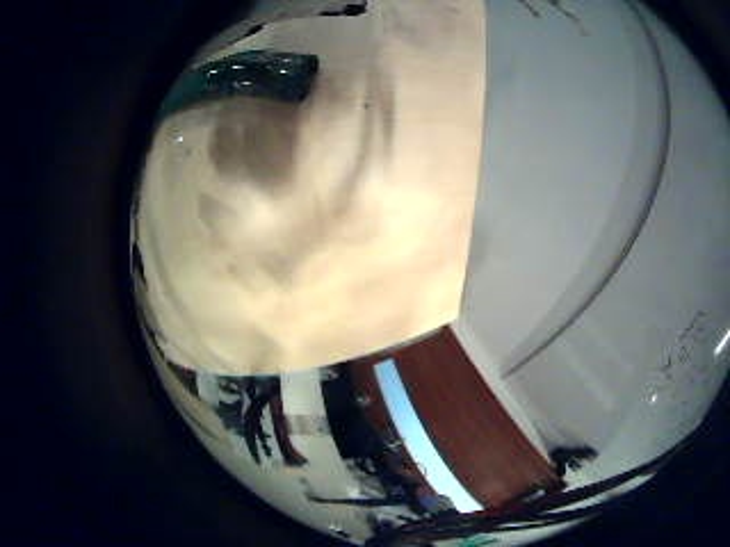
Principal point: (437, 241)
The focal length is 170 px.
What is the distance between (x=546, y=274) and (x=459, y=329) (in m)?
1.124

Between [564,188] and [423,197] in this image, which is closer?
[423,197]

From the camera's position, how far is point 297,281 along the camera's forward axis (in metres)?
0.131

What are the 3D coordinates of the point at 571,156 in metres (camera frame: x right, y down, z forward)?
(0.397, -0.253, 0.393)

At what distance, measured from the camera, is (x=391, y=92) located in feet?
0.299

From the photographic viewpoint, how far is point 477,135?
13.9 cm

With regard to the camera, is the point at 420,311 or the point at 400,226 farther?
the point at 420,311

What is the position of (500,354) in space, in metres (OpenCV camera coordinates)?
(0.441, 0.803, 1.029)

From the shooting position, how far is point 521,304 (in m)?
0.767

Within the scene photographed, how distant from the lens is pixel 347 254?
14.4cm

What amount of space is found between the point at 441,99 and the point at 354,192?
0.324 feet

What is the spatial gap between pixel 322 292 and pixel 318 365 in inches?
7.70

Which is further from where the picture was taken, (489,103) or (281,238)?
(489,103)

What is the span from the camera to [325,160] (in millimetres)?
97

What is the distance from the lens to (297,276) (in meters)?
0.129

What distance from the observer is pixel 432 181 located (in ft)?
0.474

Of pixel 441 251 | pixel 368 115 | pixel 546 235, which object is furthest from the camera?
pixel 546 235

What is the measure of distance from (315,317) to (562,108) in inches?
28.98

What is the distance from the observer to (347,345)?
216 millimetres

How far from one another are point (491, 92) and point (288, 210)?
2.715 feet

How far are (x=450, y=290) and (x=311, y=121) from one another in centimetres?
25.1

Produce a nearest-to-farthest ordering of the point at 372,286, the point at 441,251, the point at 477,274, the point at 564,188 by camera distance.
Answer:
the point at 372,286 → the point at 441,251 → the point at 564,188 → the point at 477,274

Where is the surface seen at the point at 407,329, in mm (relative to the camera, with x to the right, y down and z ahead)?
(-51, 145, 259)
